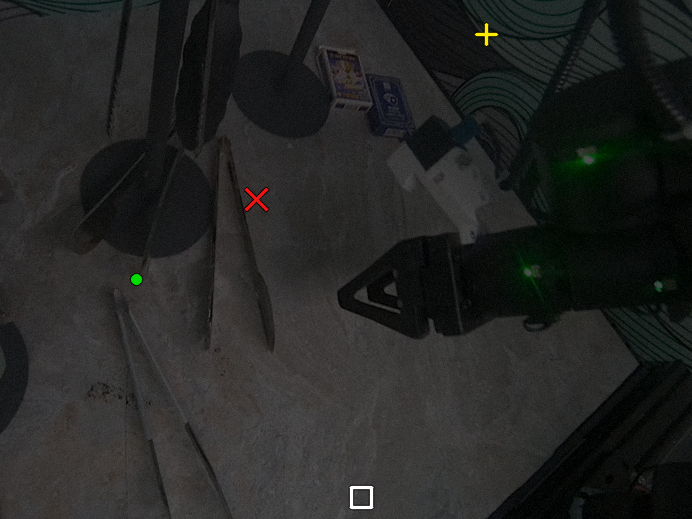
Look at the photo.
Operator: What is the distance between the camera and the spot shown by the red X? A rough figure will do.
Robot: I'd estimate 51 centimeters.
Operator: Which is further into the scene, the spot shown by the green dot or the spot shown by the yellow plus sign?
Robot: The spot shown by the yellow plus sign lies farther out.
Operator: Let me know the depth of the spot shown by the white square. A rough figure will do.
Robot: Somewhere near 42 centimeters.
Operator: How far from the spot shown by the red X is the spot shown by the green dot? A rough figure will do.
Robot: Roughly 17 centimeters in a straight line.
